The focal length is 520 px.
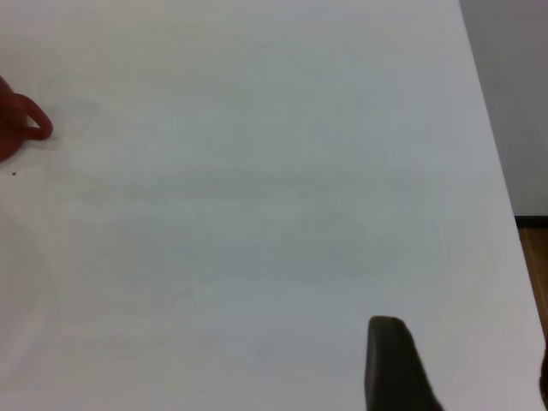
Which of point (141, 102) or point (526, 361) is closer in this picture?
point (526, 361)

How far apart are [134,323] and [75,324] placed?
53 millimetres

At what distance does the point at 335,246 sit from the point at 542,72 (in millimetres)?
776

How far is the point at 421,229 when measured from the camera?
550 mm

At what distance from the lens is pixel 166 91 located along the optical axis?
0.63 meters

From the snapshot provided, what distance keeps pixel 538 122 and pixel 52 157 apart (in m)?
1.08

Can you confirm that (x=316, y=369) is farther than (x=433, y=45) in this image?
No

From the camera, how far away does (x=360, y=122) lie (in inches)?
24.34

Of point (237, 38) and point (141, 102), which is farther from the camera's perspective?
point (237, 38)

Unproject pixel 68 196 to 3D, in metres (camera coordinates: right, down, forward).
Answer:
(-0.211, -0.014, 0.551)

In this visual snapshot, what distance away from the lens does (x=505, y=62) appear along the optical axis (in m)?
1.03

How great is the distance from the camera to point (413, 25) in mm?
704

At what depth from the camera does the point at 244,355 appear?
47.8 cm

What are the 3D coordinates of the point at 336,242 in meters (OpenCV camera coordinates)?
(0.069, 0.034, 0.538)

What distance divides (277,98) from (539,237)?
1505 mm

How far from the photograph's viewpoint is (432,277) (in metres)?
0.52

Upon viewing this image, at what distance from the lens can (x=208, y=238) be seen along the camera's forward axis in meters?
0.53

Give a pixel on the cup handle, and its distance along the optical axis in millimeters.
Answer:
[33, 122], 587 millimeters
